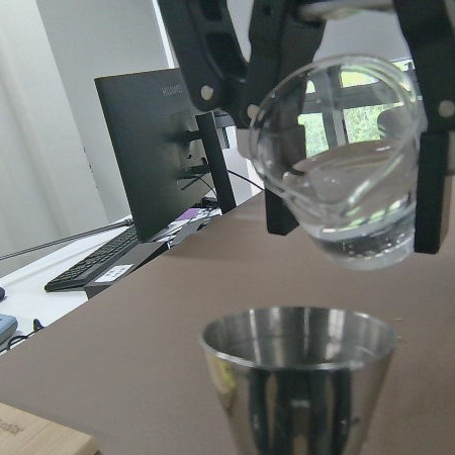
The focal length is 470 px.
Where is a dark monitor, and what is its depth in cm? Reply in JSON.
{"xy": [165, 142], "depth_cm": 104.1}
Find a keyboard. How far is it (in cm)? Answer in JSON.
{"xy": [97, 262], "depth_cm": 122.0}
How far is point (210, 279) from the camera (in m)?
0.769
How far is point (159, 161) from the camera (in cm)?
101.3
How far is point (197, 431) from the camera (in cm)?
43.8
